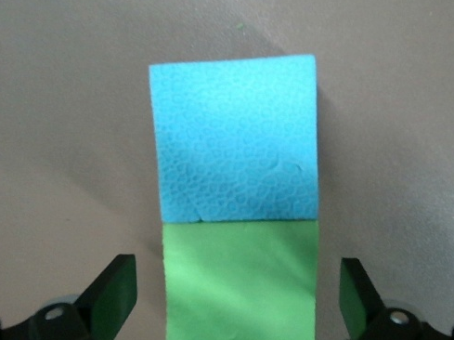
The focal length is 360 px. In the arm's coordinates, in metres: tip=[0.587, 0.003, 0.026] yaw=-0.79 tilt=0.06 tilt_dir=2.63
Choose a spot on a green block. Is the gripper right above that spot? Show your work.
Green block: pixel (239, 291)
Where the gripper would land: (238, 276)
Error right in the image ≈ 0.004 m
Error up in the image ≈ 0.007 m (as if seen from straight overhead; perspective puts the point's pixel below the landing spot)
Image right, in the arm's axes = (cos(yaw), sin(yaw)) = (cos(-0.79), sin(-0.79)) = (0.704, -0.710)
Image up, in the arm's axes = (-sin(yaw), cos(yaw)) = (0.710, 0.704)
Move = error right × image right + error up × image up = 0.004 × (0.704, -0.710) + 0.007 × (0.710, 0.704) = (0.008, 0.002) m
Target = tip + move = (0.587, 0.003) + (0.008, 0.002) = (0.595, 0.005) m
Distance to move = √(0.008² + 0.002²) = 0.008 m
Lined up (within 0.02 m)? 0.008 < 0.02, so yes
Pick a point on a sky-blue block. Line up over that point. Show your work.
Sky-blue block: pixel (234, 139)
Where the gripper would land: (238, 276)
Error right in the image ≈ 0.005 m
Error up in the image ≈ 0.066 m
Image right, in the arm's axes = (cos(yaw), sin(yaw)) = (cos(-0.79), sin(-0.79)) = (0.704, -0.710)
Image up, in the arm's axes = (-sin(yaw), cos(yaw)) = (0.710, 0.704)
Move = error right × image right + error up × image up = 0.005 × (0.704, -0.710) + 0.066 × (0.710, 0.704) = (0.050, 0.043) m
Target = tip + move = (0.587, 0.003) + (0.050, 0.043) = (0.637, 0.046) m
Distance to move = √(0.050² + 0.043²) = 0.066 m
Already lined up (within 0.02 m)? 0.066 ≥ 0.02, so no
